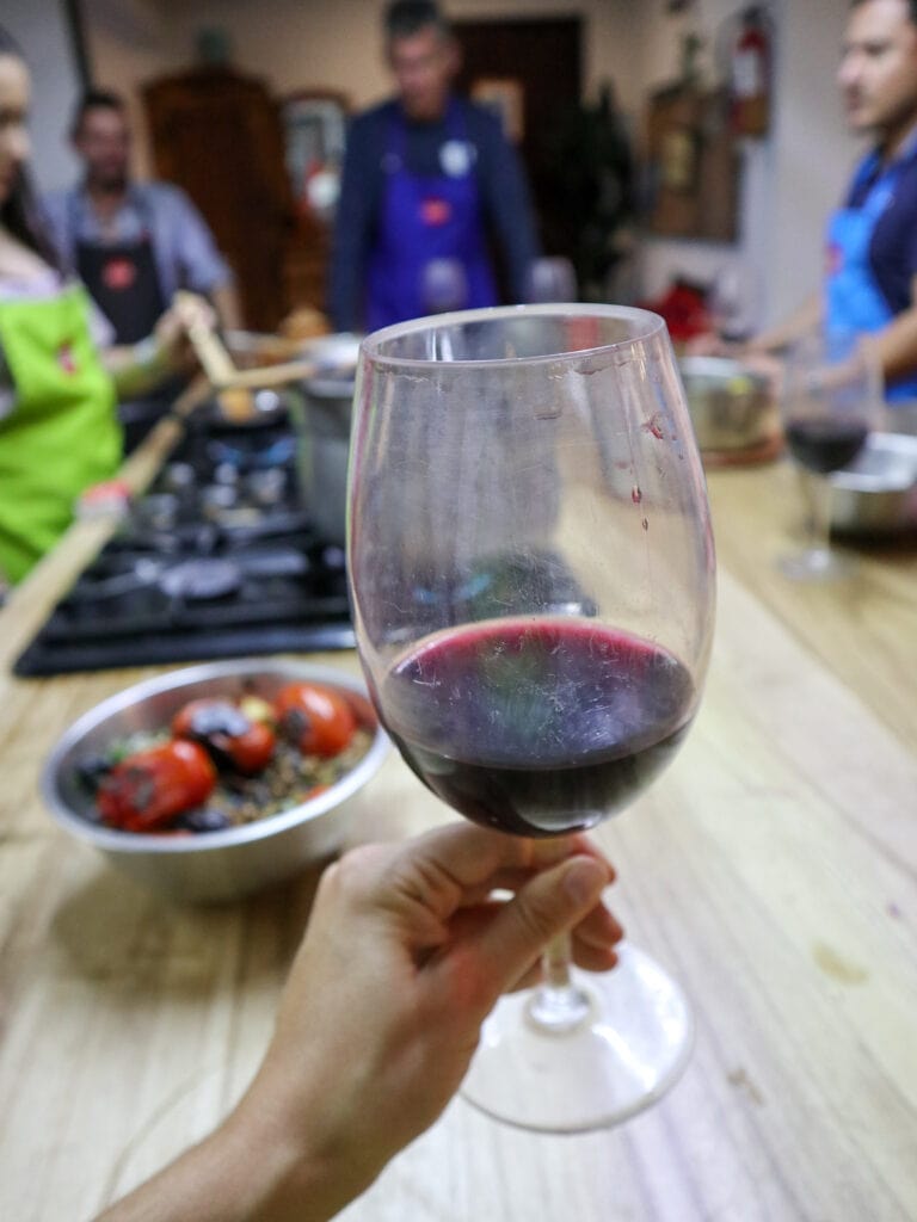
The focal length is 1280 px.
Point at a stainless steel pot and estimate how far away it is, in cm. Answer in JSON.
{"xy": [327, 431], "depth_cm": 108.3}
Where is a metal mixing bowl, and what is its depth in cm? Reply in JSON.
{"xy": [210, 850], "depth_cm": 67.1}
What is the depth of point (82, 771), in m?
0.78
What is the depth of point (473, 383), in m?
0.51
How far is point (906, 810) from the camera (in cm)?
75.3
